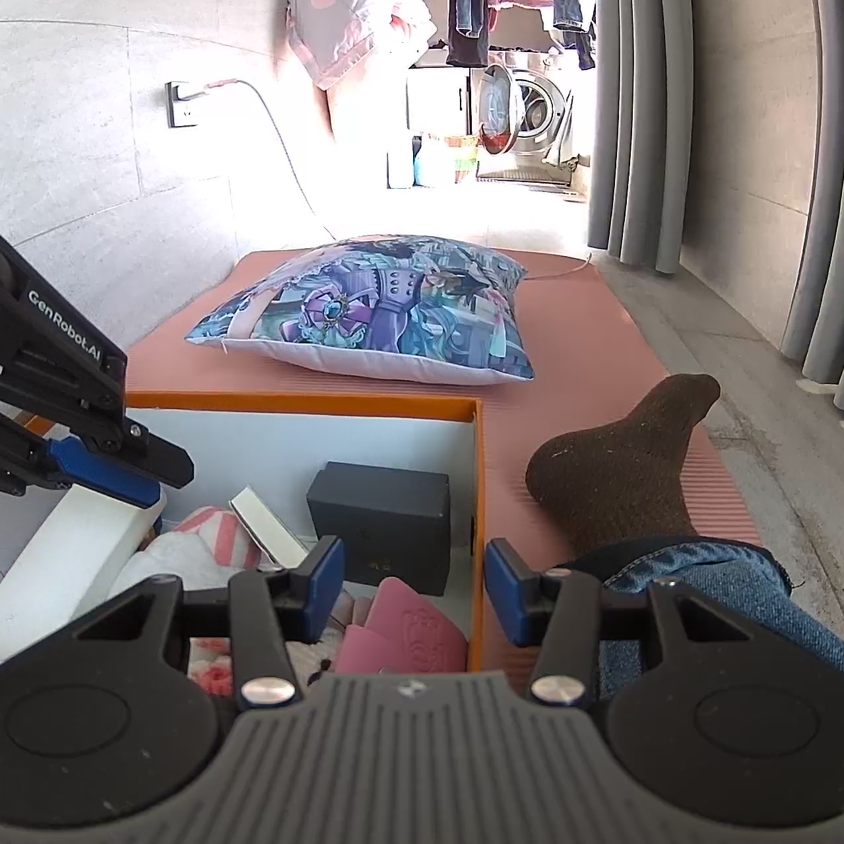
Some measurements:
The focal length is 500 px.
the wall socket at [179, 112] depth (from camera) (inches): 25.8
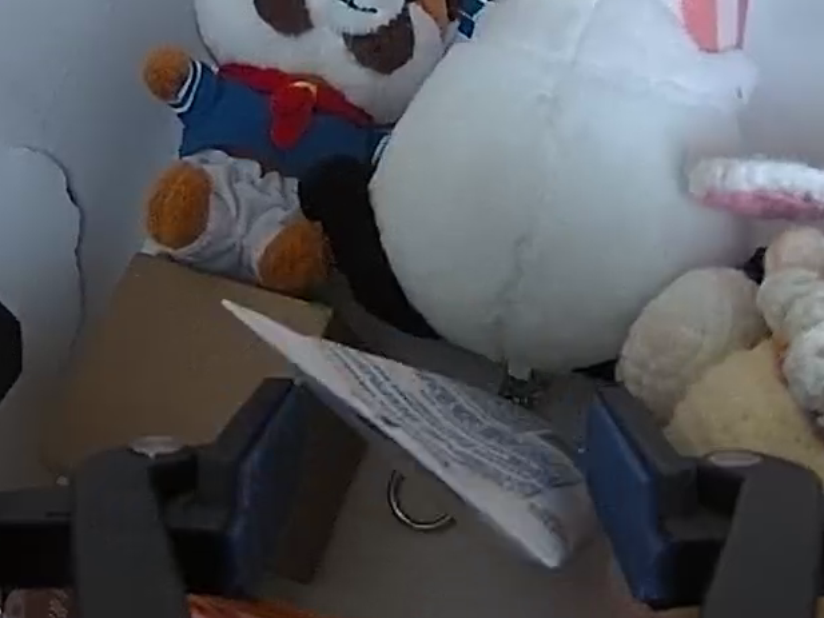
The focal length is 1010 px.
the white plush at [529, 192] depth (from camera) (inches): 7.6
